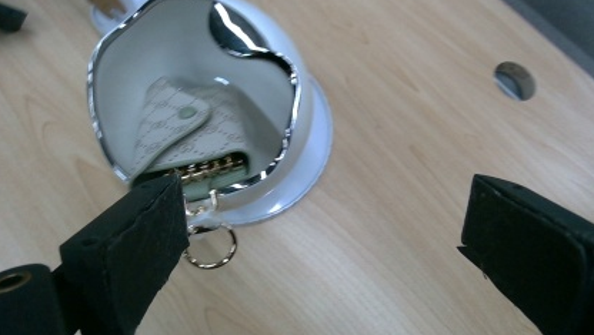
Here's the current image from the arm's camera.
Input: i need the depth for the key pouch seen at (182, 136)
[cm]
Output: Maybe 16.5cm.
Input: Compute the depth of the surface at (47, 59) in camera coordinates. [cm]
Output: Somewhere near 26.3cm.
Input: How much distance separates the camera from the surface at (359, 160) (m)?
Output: Roughly 0.278m.
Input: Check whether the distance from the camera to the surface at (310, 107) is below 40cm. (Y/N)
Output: Y
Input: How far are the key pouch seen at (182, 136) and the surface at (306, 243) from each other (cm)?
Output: 13.3cm
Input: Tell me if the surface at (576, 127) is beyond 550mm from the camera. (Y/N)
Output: N
